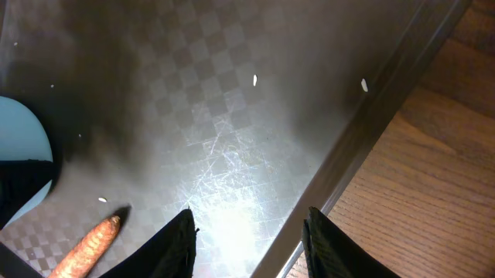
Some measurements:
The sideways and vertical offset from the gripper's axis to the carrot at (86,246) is 12.6 cm left and 8.9 cm down.
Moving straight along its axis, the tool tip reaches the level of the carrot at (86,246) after 7.0 cm.
